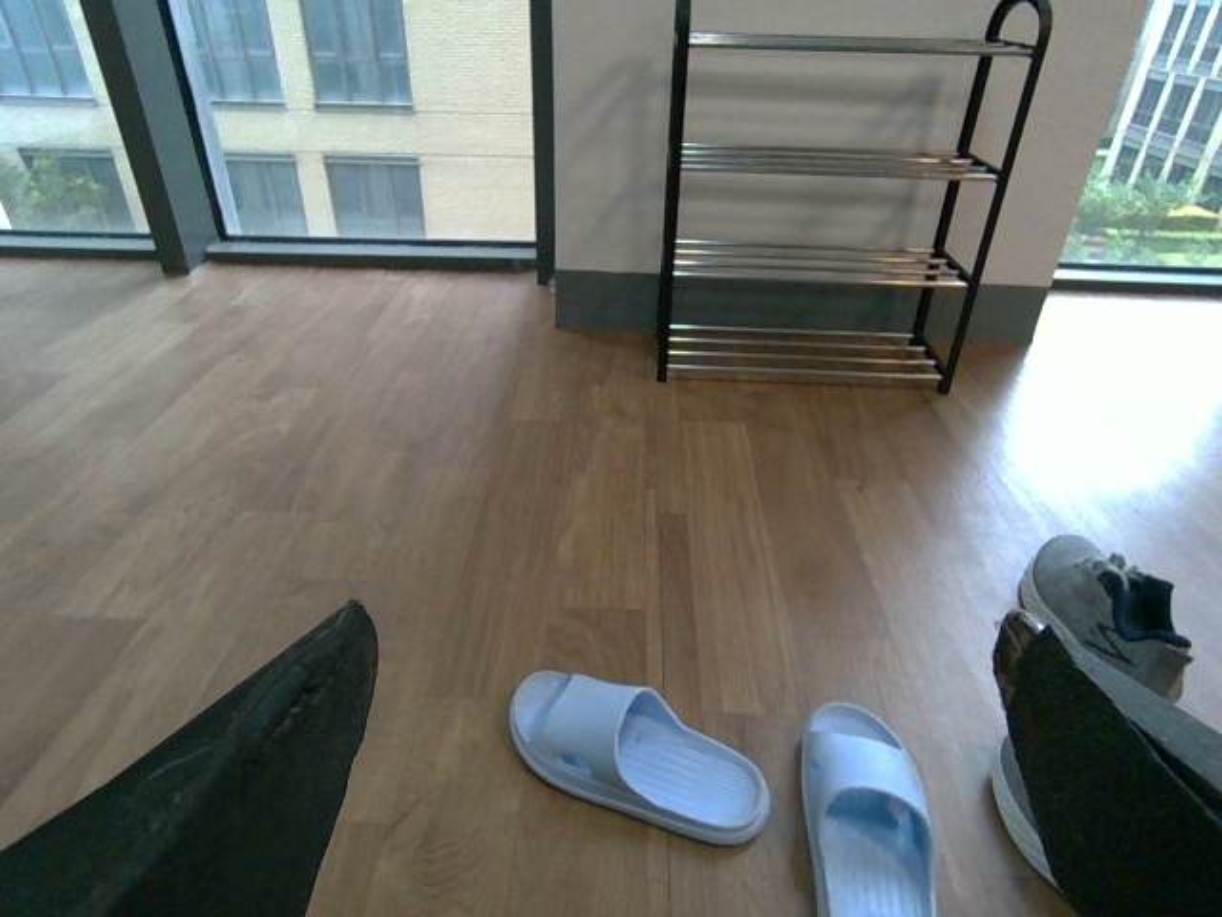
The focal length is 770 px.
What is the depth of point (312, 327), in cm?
146.4
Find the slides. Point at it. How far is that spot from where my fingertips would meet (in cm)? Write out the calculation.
Where the fingertips would meet: pixel (677, 630), depth: about 10.2 cm
Slides: pixel (638, 757), depth: about 64.1 cm
Ahead = object depth - fingertip depth = 64.1 - 10.2 = 53.9 cm
Right of the fingertips: about 1.4 cm
Down from the fingertips: about 22.0 cm
Distance = sqrt(ahead^2 + right^2 + down^2) = sqrt(53.9^2 + 1.4^2 + 22.0^2) = 58.2 cm
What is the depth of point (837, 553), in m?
0.891
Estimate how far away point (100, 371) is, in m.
1.298
